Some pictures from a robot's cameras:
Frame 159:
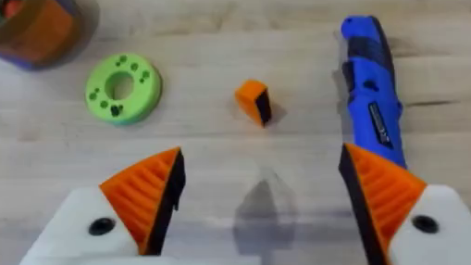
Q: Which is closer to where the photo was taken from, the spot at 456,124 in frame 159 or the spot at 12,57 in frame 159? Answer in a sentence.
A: Between the spot at 456,124 in frame 159 and the spot at 12,57 in frame 159, the one closer to the camera is the spot at 456,124 in frame 159.
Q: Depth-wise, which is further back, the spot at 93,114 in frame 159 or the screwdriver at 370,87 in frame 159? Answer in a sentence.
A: As for the spot at 93,114 in frame 159 and the screwdriver at 370,87 in frame 159, the farther away is the spot at 93,114 in frame 159.
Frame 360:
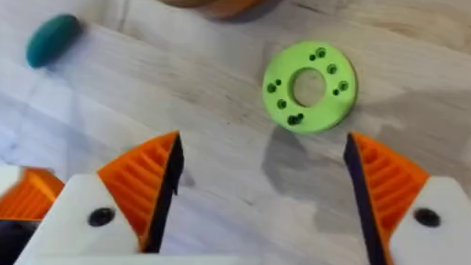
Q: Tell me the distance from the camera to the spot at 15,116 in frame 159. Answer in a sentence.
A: The range from the camera to the spot at 15,116 in frame 159 is 454 mm.
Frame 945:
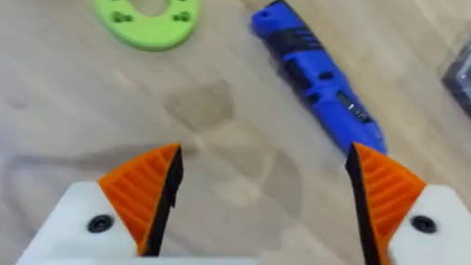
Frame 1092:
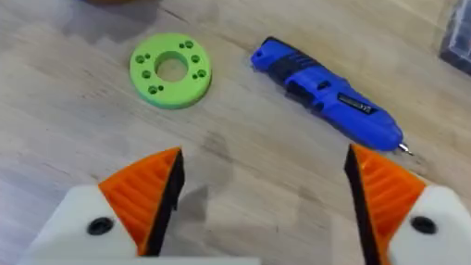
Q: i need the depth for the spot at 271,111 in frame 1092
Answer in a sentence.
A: The spot at 271,111 in frame 1092 lies at roughly 415 mm from the camera.
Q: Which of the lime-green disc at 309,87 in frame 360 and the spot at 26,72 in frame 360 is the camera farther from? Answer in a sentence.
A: Of the lime-green disc at 309,87 in frame 360 and the spot at 26,72 in frame 360, the camera is farther from the spot at 26,72 in frame 360.
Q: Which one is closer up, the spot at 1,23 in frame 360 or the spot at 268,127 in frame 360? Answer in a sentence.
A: Weighing the spot at 1,23 in frame 360 against the spot at 268,127 in frame 360 for camera distance, the nearer is the spot at 268,127 in frame 360.
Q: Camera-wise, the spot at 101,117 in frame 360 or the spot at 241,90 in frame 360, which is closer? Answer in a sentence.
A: Of the spot at 101,117 in frame 360 and the spot at 241,90 in frame 360, nearest the camera position is the spot at 241,90 in frame 360.
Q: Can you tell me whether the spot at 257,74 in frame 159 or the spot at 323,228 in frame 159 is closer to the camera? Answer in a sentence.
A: Of the spot at 257,74 in frame 159 and the spot at 323,228 in frame 159, nearest the camera position is the spot at 323,228 in frame 159.
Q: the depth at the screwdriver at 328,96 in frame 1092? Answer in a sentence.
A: The screwdriver at 328,96 in frame 1092 lies at roughly 388 mm from the camera.
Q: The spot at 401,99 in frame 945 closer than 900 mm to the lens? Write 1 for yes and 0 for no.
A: 1
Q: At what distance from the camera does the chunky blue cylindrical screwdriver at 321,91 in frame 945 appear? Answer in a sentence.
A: The range from the camera to the chunky blue cylindrical screwdriver at 321,91 in frame 945 is 333 mm.
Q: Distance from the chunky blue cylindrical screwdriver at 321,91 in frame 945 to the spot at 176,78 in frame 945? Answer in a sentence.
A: From the spot at 176,78 in frame 945 to the chunky blue cylindrical screwdriver at 321,91 in frame 945 it is 142 mm.
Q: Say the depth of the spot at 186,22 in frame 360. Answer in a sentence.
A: From the lens, the spot at 186,22 in frame 360 is about 391 mm away.
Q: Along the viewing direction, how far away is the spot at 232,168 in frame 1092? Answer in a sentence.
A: As far as I can tell, the spot at 232,168 in frame 1092 is 392 mm from the camera.
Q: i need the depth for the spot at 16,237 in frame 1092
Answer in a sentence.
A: The spot at 16,237 in frame 1092 lies at roughly 346 mm from the camera.
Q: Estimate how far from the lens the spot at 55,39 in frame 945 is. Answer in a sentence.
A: The camera is separated from the spot at 55,39 in frame 945 by 294 mm.
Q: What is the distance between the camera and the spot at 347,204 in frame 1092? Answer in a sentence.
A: The z-distance from the camera to the spot at 347,204 in frame 1092 is 402 mm.
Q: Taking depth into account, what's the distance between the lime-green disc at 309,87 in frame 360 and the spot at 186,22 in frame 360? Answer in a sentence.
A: The straight-line distance between the lime-green disc at 309,87 in frame 360 and the spot at 186,22 in frame 360 is 162 mm.
